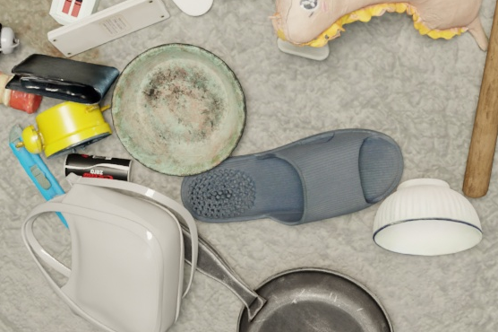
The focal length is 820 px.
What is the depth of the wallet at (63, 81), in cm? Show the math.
Opposite edges: (11, 70), (110, 88)
Real size ≈ 11.6 cm
Size in the image = √((110 − 11)² + (88 − 70)²) = 101 px
Depth = focal length × real size / size in the image = 820 × 11.6 / 101 = 94.2 cm
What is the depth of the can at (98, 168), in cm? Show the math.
Opposite edges: (64, 164), (131, 169)
Real size ≈ 8.1 cm
Size in the image = √((131 − 64)² + (169 − 164)²) = 67 px
Depth = focal length × real size / size in the image = 820 × 8.1 / 67 = 99.1 cm
